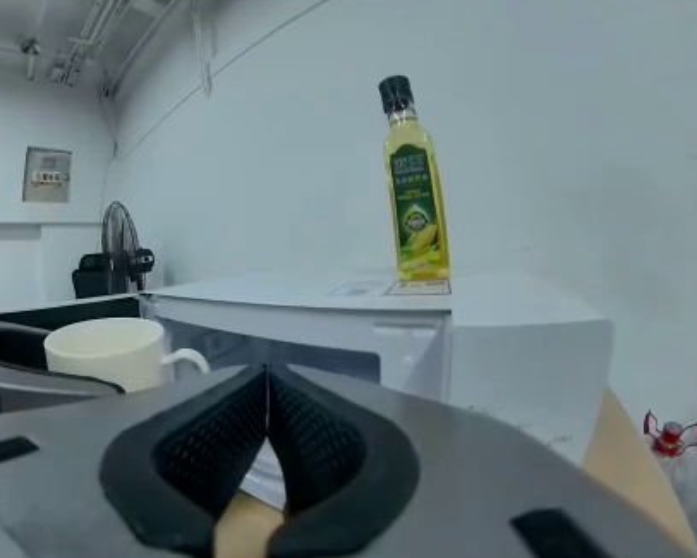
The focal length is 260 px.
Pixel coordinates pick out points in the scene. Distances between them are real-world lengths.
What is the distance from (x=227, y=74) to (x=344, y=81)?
756 millimetres

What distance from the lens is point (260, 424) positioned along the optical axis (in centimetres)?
10.0

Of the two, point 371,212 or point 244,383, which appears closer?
point 244,383

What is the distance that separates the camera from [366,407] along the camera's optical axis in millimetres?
81

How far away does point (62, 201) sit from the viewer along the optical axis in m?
1.368

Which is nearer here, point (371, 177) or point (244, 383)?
point (244, 383)

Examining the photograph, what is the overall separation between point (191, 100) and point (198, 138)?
31.0 centimetres

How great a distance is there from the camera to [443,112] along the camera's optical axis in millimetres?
728

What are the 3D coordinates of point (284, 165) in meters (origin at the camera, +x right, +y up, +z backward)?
(-0.251, 0.466, -0.980)

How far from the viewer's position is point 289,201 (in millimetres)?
999

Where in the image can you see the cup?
(107, 351)

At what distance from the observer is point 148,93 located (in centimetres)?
134.8

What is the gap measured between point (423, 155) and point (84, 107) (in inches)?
128.41

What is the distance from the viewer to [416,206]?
23.7cm

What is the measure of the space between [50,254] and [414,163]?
287.2 centimetres

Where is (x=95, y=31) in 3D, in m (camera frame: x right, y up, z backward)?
(-1.934, 2.003, -0.843)

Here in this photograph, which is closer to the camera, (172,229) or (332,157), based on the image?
(332,157)

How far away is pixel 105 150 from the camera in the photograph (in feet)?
5.435
